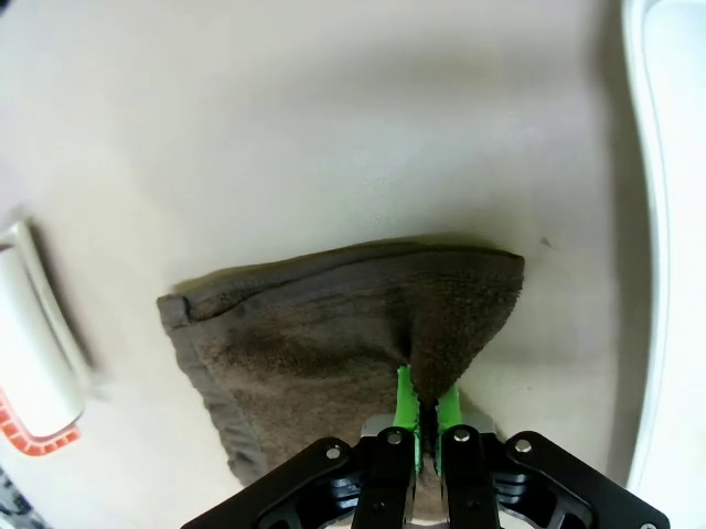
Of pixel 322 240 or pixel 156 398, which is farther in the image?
pixel 156 398

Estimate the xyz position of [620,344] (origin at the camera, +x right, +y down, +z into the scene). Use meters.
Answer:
(0.111, 0.027, 0.136)

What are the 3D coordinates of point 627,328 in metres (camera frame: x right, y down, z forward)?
(0.112, 0.021, 0.133)

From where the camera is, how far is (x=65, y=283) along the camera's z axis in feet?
0.625

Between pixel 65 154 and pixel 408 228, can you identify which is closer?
pixel 408 228

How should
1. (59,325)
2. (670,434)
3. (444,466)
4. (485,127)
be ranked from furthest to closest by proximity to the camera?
(59,325)
(670,434)
(485,127)
(444,466)

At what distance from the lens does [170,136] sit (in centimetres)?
14.6

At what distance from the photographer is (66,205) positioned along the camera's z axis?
17.1 centimetres

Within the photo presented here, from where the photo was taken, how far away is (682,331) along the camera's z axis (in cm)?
12.7

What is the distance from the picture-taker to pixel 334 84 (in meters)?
0.127

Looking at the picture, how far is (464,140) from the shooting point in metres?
0.125

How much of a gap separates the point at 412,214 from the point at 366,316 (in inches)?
1.63

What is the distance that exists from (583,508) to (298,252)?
0.126 metres

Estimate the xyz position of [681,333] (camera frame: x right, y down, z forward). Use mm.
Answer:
(141, 24, 127)

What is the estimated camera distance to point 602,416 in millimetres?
149

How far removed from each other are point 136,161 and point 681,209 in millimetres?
222

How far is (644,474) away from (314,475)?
0.627 feet

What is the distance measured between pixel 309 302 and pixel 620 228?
4.74 inches

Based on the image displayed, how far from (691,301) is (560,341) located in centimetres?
6.3

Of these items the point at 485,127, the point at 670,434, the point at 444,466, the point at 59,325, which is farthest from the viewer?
the point at 59,325

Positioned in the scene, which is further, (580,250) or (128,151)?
(128,151)

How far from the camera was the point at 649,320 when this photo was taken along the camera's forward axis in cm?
13.0

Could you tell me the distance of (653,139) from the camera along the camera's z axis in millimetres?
96
